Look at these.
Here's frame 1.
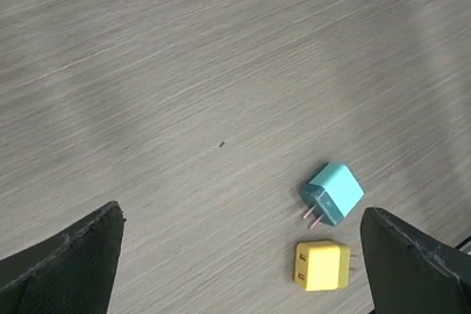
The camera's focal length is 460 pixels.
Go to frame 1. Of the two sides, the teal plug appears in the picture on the right.
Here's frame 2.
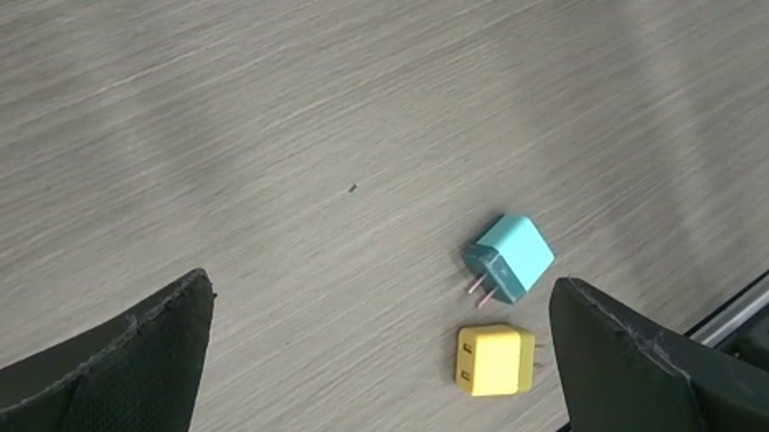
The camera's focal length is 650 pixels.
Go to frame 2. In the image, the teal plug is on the right.
